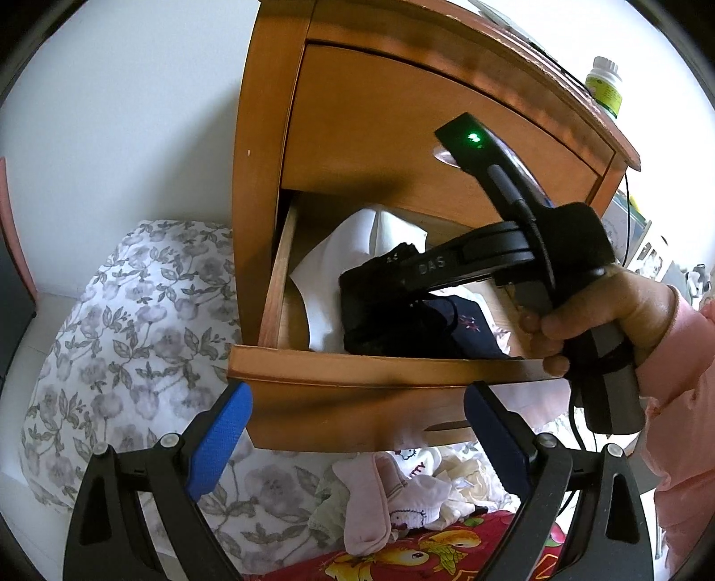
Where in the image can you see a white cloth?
[357,250]

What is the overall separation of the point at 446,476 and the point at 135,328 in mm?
547

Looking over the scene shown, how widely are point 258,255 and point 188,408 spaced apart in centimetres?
24.1

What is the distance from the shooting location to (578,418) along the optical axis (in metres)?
0.457

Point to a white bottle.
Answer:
(603, 85)

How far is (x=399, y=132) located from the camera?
209 mm

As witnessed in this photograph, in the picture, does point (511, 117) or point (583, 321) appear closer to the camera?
point (583, 321)

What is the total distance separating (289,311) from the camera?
0.260 metres

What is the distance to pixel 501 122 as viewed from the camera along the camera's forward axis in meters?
0.195

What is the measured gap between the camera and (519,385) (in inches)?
5.99

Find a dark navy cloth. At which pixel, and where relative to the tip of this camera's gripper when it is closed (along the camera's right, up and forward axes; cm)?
(464,330), offset (10.6, 1.2, 12.1)

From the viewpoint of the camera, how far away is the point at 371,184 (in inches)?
9.77

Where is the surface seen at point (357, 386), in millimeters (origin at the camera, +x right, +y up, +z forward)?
(1, -38, 129)

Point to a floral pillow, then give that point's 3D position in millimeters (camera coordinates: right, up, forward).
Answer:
(130, 339), at (-392, -55, 352)

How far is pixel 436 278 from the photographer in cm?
13.6

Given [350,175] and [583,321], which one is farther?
[350,175]

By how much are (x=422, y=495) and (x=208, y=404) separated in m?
0.305

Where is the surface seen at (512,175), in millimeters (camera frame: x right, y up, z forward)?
(78, 66, 109)

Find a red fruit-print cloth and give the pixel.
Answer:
[425,554]

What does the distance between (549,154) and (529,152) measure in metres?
0.031

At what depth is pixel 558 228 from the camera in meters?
0.090

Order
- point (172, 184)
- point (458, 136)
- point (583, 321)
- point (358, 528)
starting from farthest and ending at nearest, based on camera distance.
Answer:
point (172, 184) → point (358, 528) → point (458, 136) → point (583, 321)
